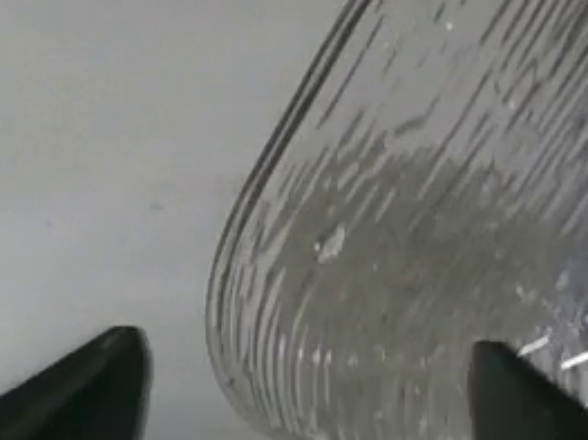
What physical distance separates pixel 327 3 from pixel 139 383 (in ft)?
1.039

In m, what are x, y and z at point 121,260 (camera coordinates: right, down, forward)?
(-0.072, 0.017, 0.373)

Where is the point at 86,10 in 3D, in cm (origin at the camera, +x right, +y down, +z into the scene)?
(-8.9, -9.0, 38.5)

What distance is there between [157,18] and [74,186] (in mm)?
86

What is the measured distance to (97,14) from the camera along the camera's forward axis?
0.386 m

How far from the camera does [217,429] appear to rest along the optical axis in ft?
1.240

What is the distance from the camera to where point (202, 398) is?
377 millimetres

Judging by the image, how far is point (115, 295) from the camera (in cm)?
36.9

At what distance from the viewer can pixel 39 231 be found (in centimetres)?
36.1

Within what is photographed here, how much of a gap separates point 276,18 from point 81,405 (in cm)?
33.3

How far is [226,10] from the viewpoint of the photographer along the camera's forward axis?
1.355ft

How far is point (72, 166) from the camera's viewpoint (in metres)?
0.371

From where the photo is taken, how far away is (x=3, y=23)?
0.369 m

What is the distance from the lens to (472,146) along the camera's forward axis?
18.8 cm

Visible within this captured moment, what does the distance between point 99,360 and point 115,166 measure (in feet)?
0.852

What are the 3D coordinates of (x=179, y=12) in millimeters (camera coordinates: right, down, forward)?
(-51, -93, 403)
